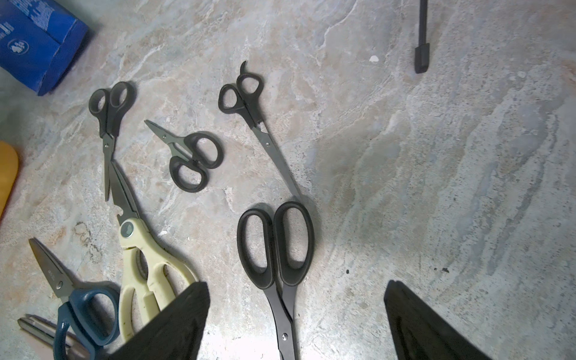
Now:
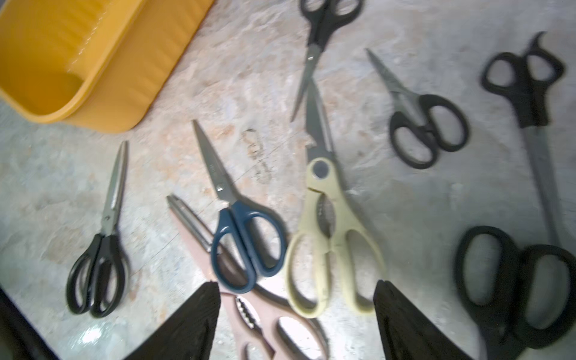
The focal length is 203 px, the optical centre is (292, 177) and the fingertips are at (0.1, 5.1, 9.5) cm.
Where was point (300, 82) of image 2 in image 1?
[104, 168]
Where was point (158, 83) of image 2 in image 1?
out of view
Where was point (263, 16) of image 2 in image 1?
[70, 128]
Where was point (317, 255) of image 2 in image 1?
[139, 300]
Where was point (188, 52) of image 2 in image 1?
[18, 183]
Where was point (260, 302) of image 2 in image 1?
out of view
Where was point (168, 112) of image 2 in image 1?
[10, 242]
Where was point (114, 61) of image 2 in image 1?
out of view
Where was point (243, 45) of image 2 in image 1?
[59, 158]
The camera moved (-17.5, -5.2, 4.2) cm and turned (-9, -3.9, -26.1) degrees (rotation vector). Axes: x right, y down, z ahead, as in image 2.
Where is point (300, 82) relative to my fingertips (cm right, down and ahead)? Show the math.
Same point in image 1: (104, 168)
Lens distortion: small
Corrected for the turn = (104, 168) rotated by (9, 3.9, 26.1) degrees = (149, 59)
Shift in x = 149 - 300 = -151 px
Pixels from centre = 149 - 292 = -143 px
Depth = (focal length * move right - pixels from centre * move ahead) / shift = (203 * (-17.5) - (-143) * 4.2) / (-151) = (-3552.5 - (-600.6)) / (-151) = -2951.9 / (-151) = 19.5 cm
Right of the camera ~ 0.8 cm
Down from the camera ~ -8.5 cm
From the fingertips = (right, down, depth) - fingertips = (0.8, -8.5, 19.5) - (0.1, 5.1, 9.5) = (0.7, -13.6, 10.0) cm
Between the fingers? no
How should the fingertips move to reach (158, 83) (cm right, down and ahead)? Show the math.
Same point in image 1: out of view, so can't triangulate
Estimated depth ~ 21.5 cm
Right of the camera ~ -14.2 cm
Down from the camera ~ -9.3 cm
From the fingertips = (right, down, depth) - fingertips = (-14.2, -9.3, 21.5) - (0.1, 5.1, 9.5) = (-14.3, -14.4, 12.0) cm
Between the fingers? no
